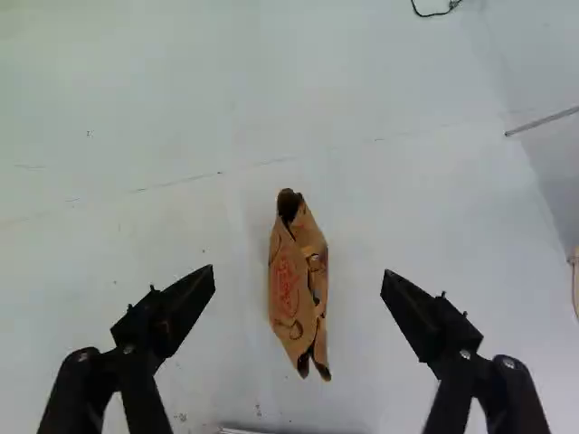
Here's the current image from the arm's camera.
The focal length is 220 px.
the spot at pixel (274, 352) camera distance: 71.0 centimeters.
farther from viewpoint the spot at pixel (328, 122) vs the grocery bag at pixel (285, 289): The spot at pixel (328, 122).
the spot at pixel (302, 238) range from camera: 45.2 centimeters.
point-to-point distance the grocery bag at pixel (285, 289)–the spot at pixel (446, 289): 58.6 centimeters.
depth reading for the spot at pixel (446, 289): 75.4 centimeters.
true distance the spot at pixel (142, 234) to the spot at pixel (274, 352): 61.7 centimeters.
camera range to the spot at pixel (142, 234): 76.8 centimeters.
